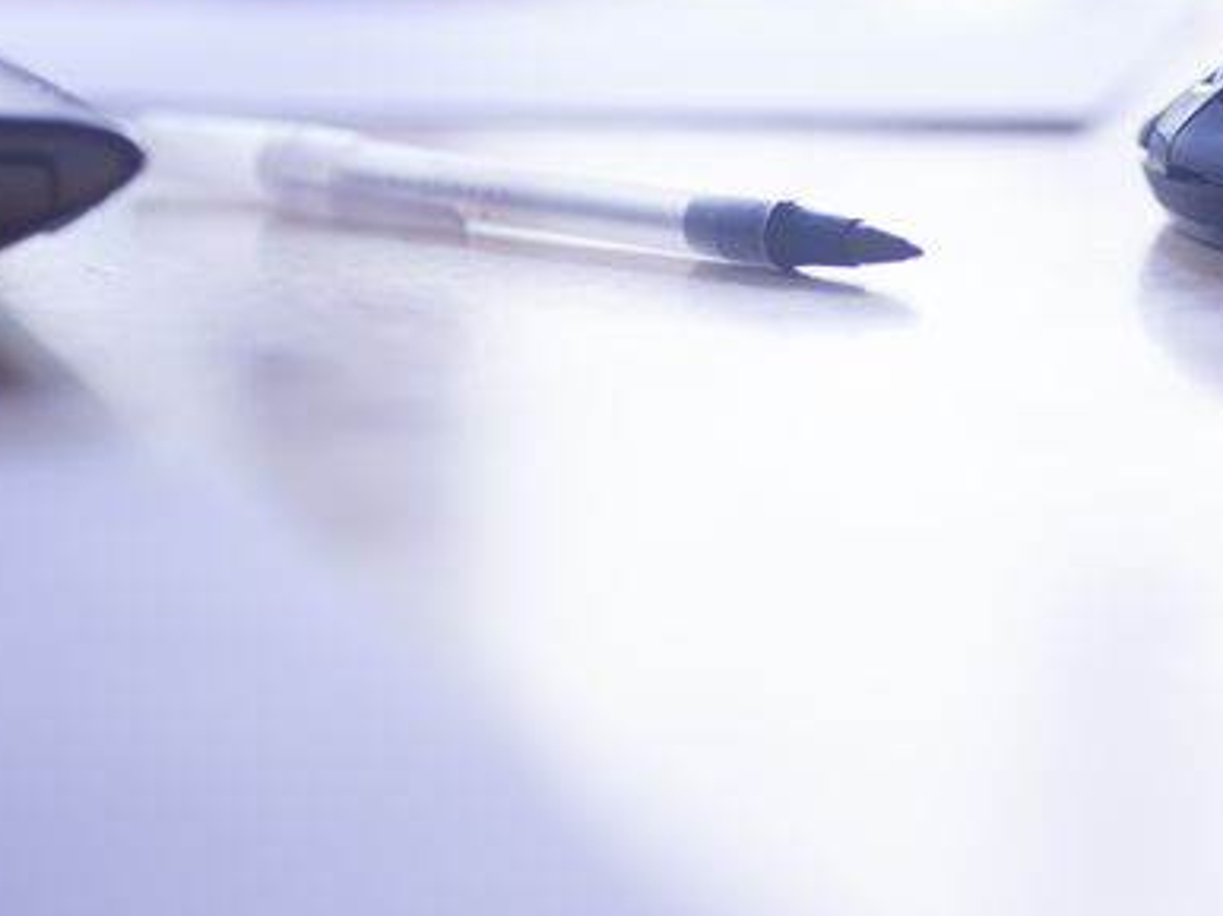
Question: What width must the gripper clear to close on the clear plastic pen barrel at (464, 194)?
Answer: 0.4 inches.

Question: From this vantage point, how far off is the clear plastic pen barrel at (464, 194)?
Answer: 18.6 inches.

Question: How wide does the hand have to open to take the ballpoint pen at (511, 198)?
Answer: 0.4 inches.

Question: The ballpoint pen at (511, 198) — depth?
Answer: 18.4 inches.

